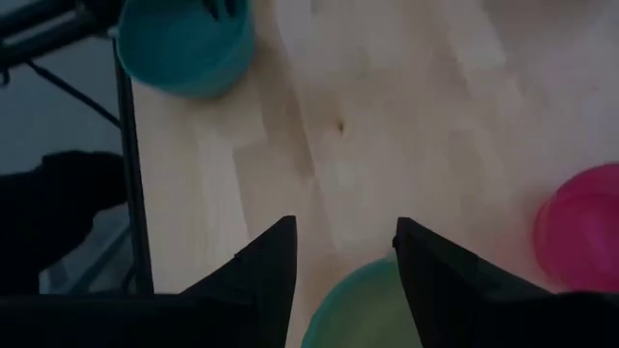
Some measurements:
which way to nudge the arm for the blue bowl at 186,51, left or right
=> left
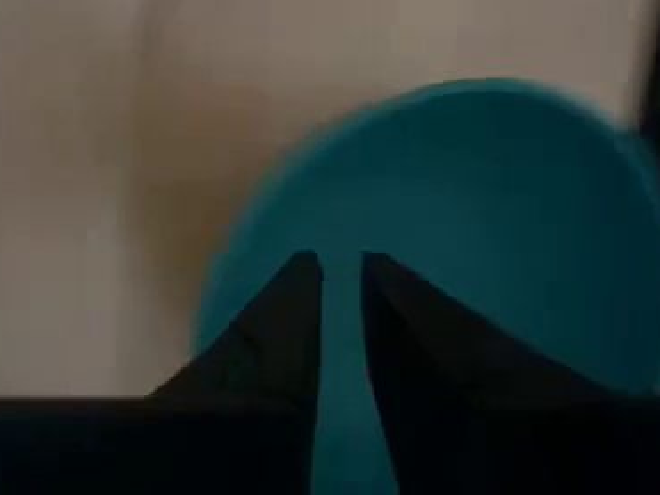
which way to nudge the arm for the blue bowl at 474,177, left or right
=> right
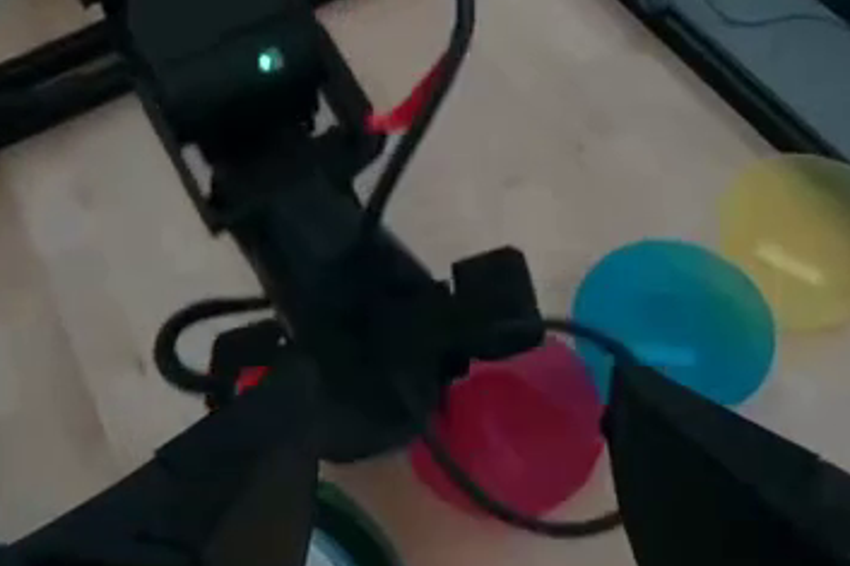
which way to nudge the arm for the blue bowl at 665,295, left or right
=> right
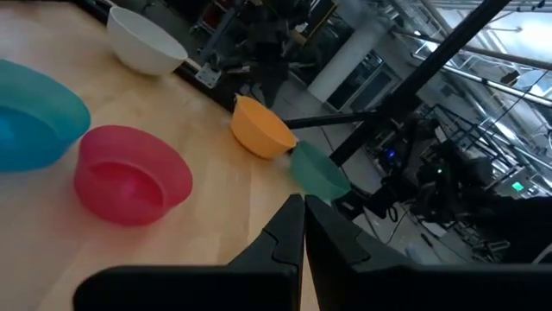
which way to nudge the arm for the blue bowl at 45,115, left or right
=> left
